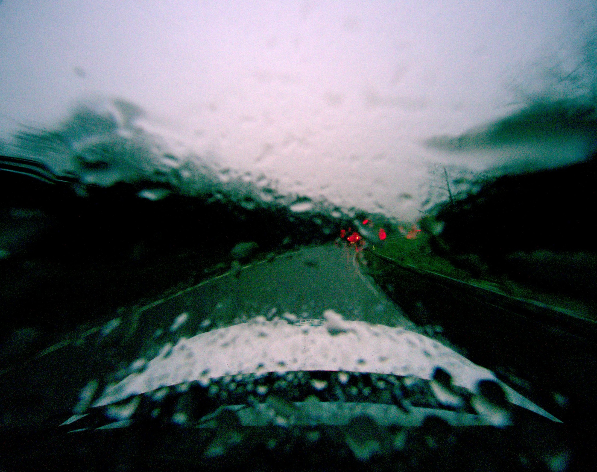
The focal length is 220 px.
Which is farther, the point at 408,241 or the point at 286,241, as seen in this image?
the point at 408,241

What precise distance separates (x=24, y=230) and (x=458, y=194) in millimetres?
30390

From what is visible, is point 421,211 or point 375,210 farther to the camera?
point 421,211

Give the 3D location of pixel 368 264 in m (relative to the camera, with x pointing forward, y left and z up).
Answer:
(10.75, -3.17, -1.44)

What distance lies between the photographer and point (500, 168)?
11.6m

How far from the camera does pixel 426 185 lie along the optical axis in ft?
78.2

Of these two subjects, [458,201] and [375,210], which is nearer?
[375,210]

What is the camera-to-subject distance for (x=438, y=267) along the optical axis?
742 cm

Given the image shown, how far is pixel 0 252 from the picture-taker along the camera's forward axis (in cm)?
963

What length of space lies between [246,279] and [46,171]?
14665 mm

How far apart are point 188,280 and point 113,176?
465 inches

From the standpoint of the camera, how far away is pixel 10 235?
413 inches

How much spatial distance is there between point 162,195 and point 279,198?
15.6 metres

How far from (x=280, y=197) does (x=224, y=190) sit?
8.57 m

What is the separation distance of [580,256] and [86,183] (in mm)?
25945

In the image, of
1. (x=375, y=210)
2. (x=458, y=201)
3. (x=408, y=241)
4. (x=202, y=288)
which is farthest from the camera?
(x=408, y=241)

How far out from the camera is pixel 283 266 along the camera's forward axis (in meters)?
10.8

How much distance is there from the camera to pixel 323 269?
966cm

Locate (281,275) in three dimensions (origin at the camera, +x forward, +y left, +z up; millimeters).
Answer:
(8194, 773, -1472)

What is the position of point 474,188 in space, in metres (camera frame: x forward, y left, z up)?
(20.30, -15.58, 4.16)

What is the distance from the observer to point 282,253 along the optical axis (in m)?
17.4

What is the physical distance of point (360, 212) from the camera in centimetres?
1275

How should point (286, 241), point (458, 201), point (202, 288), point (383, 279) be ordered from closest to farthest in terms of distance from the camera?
point (202, 288)
point (383, 279)
point (458, 201)
point (286, 241)
